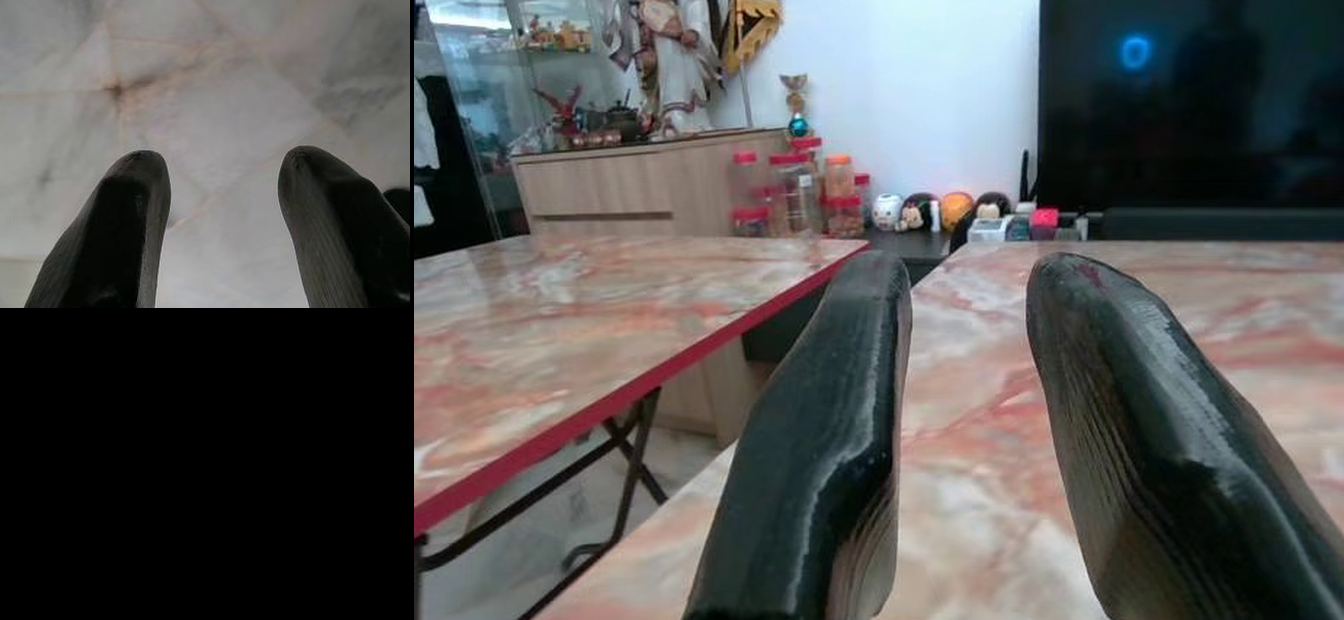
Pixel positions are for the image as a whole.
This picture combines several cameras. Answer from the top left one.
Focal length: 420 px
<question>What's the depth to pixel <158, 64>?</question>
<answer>Approximately 76.1 centimeters.</answer>
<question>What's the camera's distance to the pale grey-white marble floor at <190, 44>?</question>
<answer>74.7 centimeters or so.</answer>
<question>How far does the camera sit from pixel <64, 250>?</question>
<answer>It's about 6.5 centimeters away.</answer>
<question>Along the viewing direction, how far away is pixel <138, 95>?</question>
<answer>The camera is 76.7 centimeters from pixel <138, 95>.</answer>
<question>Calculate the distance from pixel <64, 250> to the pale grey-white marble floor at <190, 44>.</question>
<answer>That's roughly 71.5 centimeters.</answer>
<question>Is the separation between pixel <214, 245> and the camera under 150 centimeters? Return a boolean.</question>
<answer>true</answer>
